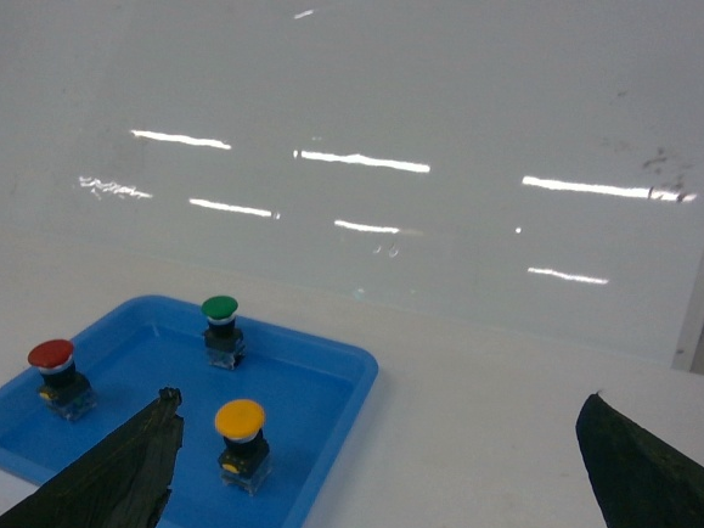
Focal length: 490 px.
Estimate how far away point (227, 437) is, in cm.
36.1
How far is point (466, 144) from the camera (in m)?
0.609
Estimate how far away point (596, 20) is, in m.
0.546
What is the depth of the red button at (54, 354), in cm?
42.2
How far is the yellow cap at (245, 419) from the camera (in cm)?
37.0
